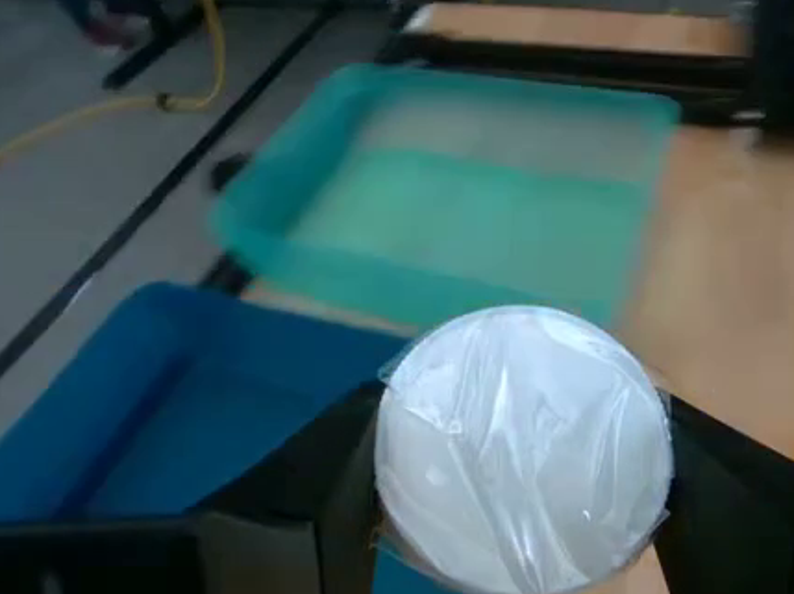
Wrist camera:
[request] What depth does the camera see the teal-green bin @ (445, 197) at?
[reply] Roughly 0.456 metres
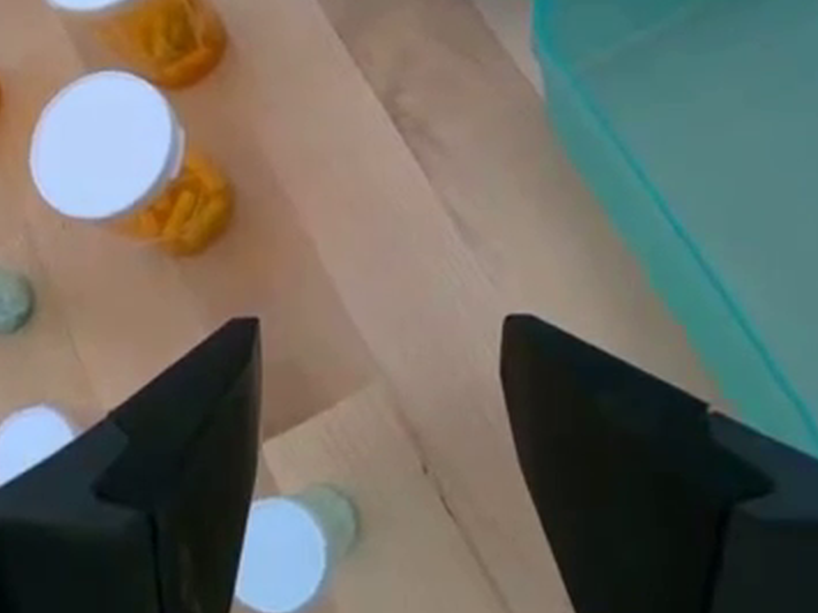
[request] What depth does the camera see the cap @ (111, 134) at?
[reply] Roughly 0.204 metres
